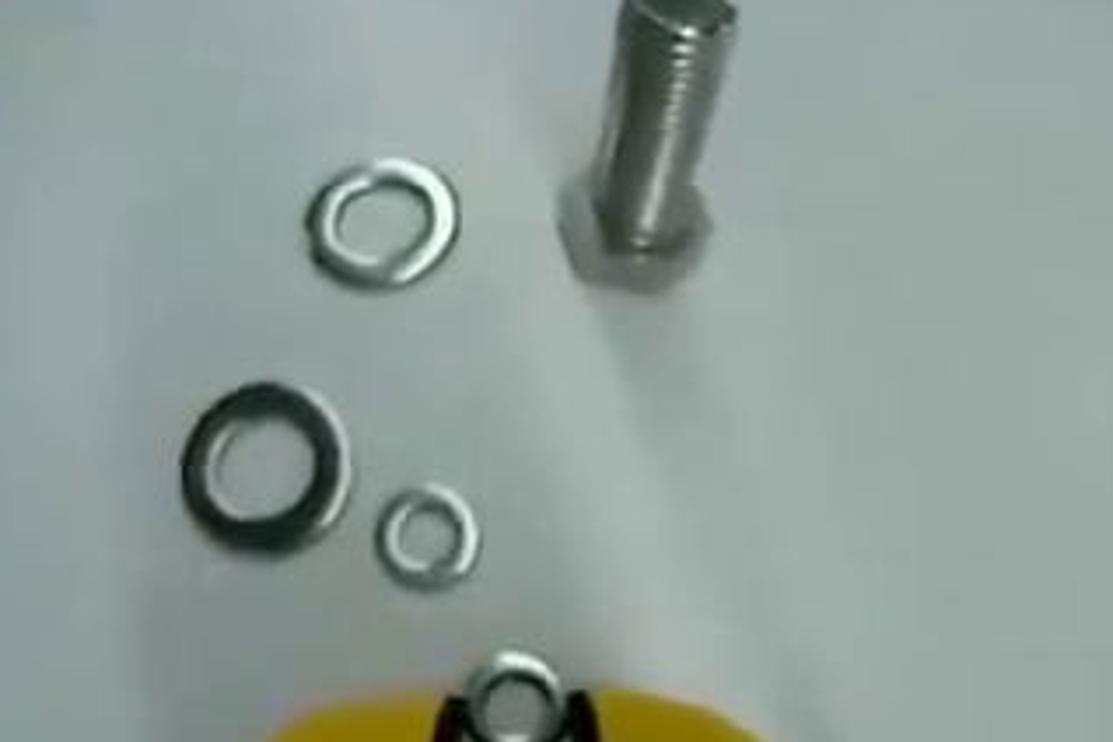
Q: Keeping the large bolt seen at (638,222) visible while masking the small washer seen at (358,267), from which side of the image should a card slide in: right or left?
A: left
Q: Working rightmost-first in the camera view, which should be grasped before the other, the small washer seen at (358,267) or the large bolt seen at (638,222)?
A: the large bolt
